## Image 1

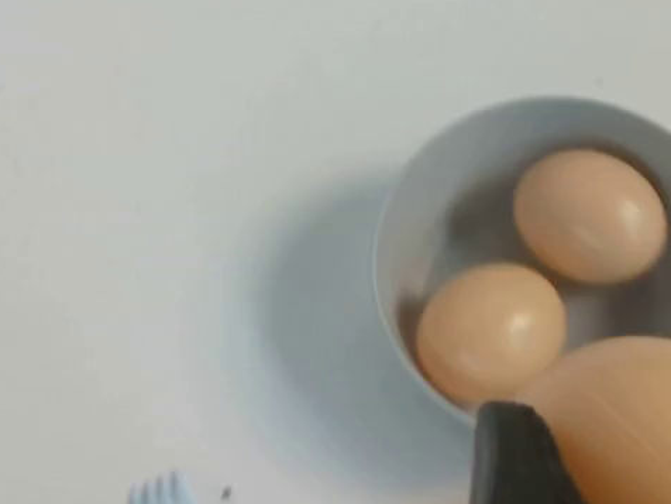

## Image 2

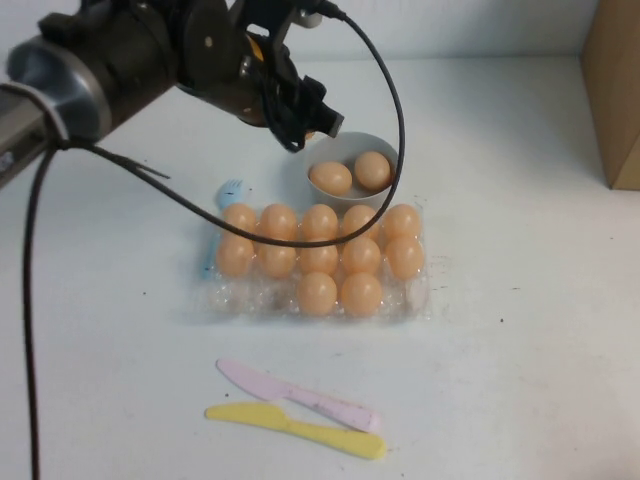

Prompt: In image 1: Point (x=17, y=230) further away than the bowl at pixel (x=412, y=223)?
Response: yep

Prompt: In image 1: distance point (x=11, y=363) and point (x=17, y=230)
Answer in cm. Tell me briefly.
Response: I'd say 6.1 cm.

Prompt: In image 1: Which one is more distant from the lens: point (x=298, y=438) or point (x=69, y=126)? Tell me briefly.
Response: Point (x=69, y=126) is further away.

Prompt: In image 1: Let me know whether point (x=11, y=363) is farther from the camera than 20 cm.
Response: yep

